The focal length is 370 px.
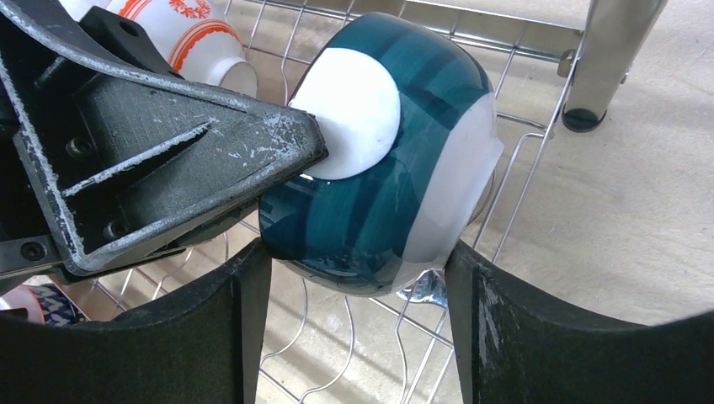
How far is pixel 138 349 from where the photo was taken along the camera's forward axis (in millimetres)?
55

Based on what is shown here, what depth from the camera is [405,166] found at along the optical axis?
0.348ft

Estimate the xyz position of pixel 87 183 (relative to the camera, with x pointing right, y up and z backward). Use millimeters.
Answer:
(-85, 7, -110)

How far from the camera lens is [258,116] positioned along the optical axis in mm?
104

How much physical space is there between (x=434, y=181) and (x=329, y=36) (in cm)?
24.2

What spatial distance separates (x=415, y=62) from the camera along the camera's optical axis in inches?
4.38

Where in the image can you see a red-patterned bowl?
[198,34]

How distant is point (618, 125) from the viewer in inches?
8.41

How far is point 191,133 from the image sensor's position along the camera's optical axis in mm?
110

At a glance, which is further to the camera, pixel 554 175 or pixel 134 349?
pixel 554 175

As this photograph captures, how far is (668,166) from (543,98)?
7.9 centimetres

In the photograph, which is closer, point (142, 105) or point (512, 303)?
point (512, 303)

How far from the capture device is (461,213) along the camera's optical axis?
0.395 ft

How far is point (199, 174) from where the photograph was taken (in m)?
0.11

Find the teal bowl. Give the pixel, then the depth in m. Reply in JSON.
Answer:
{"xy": [379, 219], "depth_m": 0.109}

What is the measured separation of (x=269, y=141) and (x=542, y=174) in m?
0.19

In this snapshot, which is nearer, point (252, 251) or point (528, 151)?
point (252, 251)

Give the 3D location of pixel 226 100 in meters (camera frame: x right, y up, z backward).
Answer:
(-0.040, 0.031, -0.105)

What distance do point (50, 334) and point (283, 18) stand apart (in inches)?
13.37
